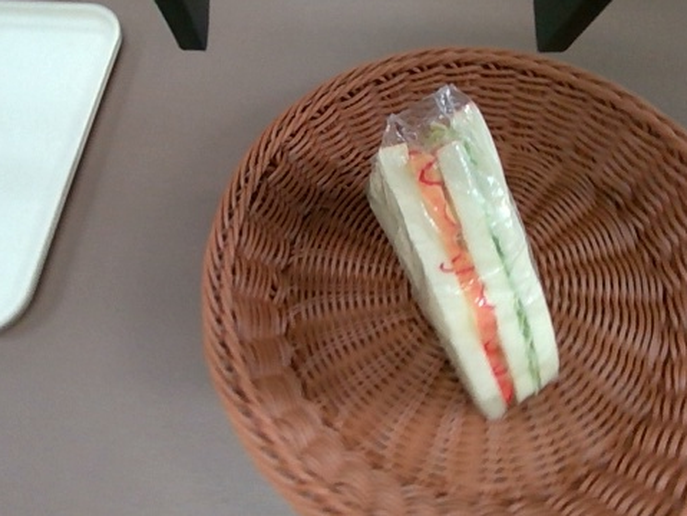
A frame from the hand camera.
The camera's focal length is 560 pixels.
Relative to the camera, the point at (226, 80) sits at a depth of 405 mm.
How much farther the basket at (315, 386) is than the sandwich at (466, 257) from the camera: 60 mm.
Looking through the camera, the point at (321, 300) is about 336 mm away.
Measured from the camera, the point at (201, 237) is 361 mm away.
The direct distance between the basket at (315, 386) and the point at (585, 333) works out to 154 mm.
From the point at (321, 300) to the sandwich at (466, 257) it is 110 mm.
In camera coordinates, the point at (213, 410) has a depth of 324 mm.
